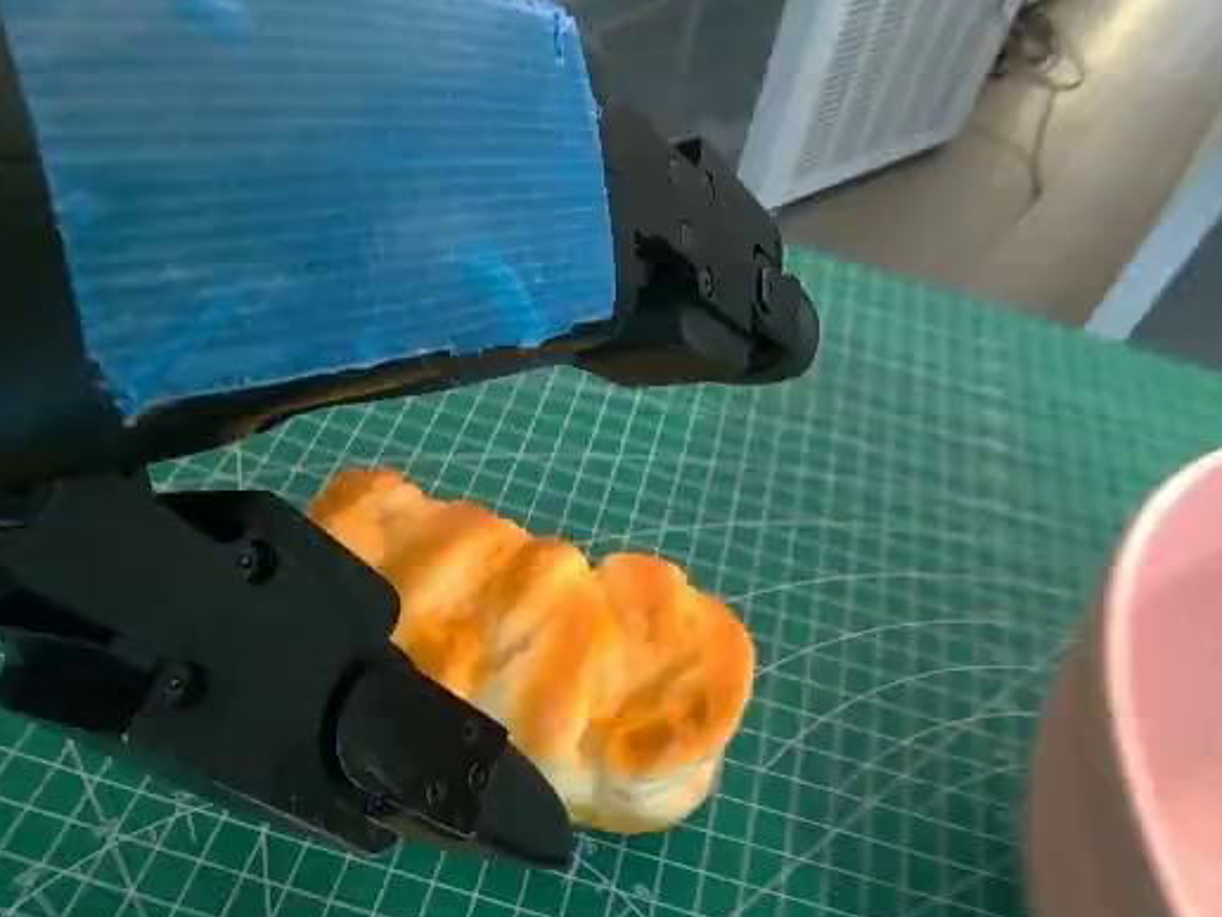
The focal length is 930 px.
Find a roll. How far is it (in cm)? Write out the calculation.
Position in the image: (562, 645)
Endpoints: (435, 498), (716, 780)
Size in the image = √((716 - 435)² + (780 - 498)²) = 398 px
Real size ≈ 9.0 cm
Distance = focal length · real size / size in the image = 930 · 9.0 / 398 = 21.0 cm
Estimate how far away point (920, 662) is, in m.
0.257
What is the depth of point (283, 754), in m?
0.083
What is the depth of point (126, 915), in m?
0.185
